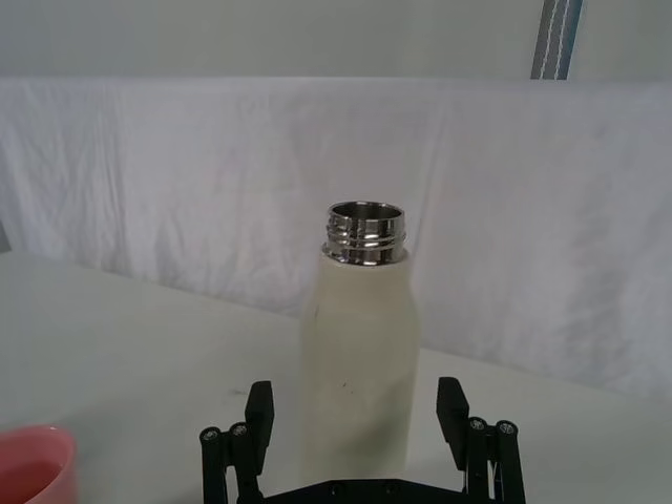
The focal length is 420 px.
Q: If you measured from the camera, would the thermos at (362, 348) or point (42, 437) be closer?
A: the thermos at (362, 348)
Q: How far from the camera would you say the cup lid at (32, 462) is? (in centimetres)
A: ~25.5cm
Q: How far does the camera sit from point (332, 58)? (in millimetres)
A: ~721mm
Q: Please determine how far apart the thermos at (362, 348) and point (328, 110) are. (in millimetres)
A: ~398mm
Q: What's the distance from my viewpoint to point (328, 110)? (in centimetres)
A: ~52.4cm
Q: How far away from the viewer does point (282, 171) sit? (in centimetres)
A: ~57.5cm
